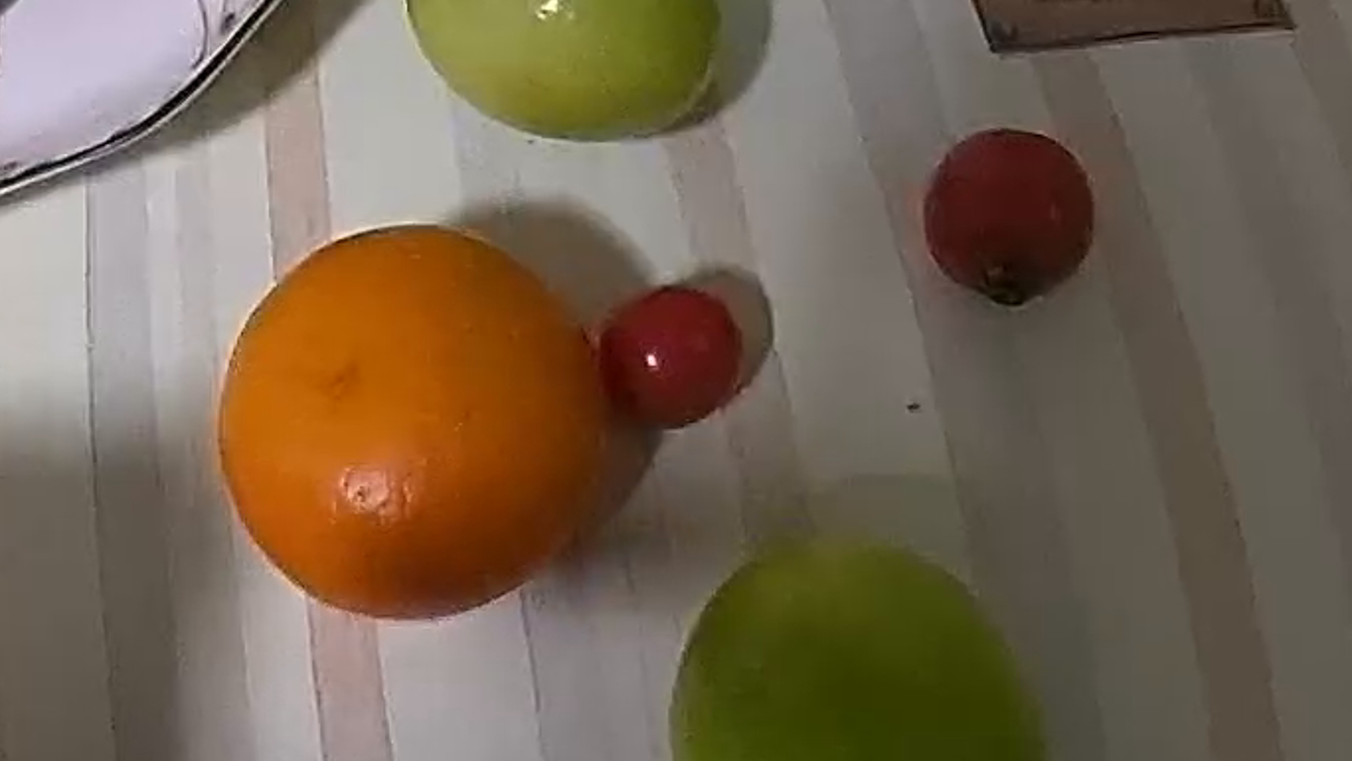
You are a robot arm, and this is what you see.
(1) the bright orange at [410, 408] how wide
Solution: It measures about 2.4 in.
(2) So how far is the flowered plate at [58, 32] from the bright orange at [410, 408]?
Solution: Close to 6.1 in.
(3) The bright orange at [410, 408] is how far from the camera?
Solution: About 7.0 in.
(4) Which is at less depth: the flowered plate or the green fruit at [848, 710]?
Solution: Going with the green fruit.
